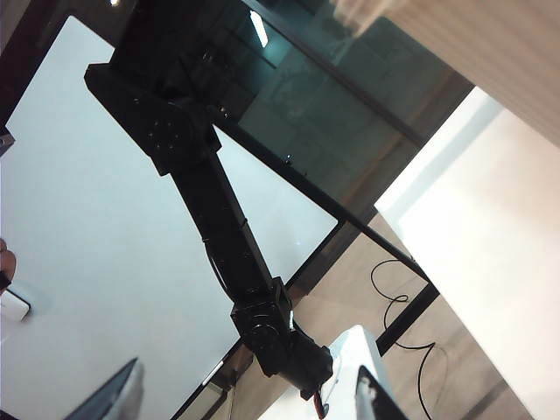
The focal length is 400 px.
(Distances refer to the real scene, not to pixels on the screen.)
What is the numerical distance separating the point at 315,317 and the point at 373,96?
1.57 meters

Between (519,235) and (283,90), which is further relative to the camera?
(283,90)

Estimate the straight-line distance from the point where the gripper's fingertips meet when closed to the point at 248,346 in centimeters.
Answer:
40.4

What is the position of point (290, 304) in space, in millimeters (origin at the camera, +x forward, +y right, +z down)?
(526, 8, 126)

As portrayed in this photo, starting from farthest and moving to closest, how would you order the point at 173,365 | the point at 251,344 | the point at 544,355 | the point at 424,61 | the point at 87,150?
the point at 424,61
the point at 173,365
the point at 87,150
the point at 251,344
the point at 544,355

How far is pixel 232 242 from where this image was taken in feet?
1.44

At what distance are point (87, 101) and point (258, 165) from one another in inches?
18.49

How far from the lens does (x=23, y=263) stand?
3.766 ft

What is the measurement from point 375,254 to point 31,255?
5.915ft

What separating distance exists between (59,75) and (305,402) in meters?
0.98

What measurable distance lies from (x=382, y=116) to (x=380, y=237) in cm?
190.6

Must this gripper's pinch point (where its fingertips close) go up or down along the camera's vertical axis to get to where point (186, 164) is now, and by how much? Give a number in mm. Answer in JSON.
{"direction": "up", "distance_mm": 82}

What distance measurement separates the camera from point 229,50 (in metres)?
2.80

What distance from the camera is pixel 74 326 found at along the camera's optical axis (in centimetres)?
119.6

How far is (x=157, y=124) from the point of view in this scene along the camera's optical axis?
38.9 cm

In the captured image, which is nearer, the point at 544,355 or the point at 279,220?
the point at 544,355

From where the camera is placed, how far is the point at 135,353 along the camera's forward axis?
1.22 metres

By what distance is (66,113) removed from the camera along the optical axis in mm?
1041

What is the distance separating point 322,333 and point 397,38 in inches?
79.01

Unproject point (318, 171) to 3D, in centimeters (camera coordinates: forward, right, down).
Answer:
(296.7, 25.3, -28.2)

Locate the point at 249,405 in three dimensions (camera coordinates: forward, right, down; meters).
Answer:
(2.580, -0.227, 1.269)

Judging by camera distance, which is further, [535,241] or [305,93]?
[305,93]

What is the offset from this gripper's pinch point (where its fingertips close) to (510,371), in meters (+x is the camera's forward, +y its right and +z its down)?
(0.199, 0.175, 0.083)

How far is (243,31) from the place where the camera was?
2.76 metres

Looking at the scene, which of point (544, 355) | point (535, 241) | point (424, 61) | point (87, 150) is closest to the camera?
point (544, 355)

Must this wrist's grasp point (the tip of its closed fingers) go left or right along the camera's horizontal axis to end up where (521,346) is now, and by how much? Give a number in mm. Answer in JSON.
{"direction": "right", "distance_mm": 186}

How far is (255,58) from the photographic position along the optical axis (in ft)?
9.18
